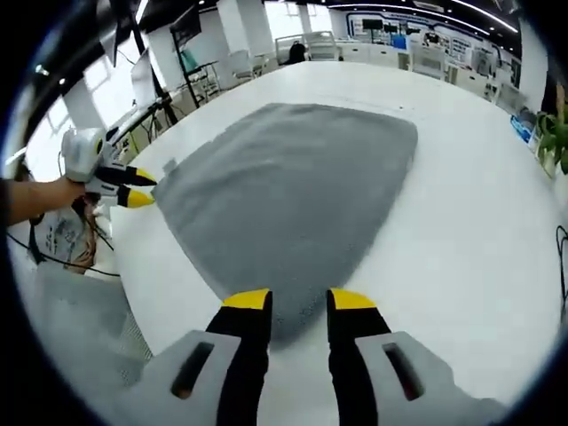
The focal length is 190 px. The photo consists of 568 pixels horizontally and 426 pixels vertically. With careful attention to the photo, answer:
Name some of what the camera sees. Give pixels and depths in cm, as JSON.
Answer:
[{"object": "towel", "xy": [293, 186], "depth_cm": 22.6}]

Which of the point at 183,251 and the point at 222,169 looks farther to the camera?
the point at 222,169

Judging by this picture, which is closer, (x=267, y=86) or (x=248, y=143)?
(x=248, y=143)

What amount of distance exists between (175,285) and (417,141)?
0.400 metres

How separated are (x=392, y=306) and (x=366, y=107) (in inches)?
14.71

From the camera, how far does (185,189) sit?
0.273 meters

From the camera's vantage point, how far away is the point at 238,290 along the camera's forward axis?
0.158 metres

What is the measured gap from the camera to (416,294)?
0.124m

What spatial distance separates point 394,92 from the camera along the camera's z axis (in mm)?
393

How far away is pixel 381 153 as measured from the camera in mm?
237

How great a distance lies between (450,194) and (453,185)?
0.022m

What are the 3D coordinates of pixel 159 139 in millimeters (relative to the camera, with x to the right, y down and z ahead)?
(-469, -237, 504)

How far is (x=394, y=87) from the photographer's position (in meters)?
0.422

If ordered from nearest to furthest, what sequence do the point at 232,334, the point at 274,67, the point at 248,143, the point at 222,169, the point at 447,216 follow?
1. the point at 232,334
2. the point at 447,216
3. the point at 222,169
4. the point at 248,143
5. the point at 274,67

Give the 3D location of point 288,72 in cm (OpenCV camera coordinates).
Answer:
(-1.9, -62.0, 70.1)

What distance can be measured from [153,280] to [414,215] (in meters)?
0.320

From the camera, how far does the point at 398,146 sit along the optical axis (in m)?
0.241

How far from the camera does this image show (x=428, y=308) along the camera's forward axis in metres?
0.112
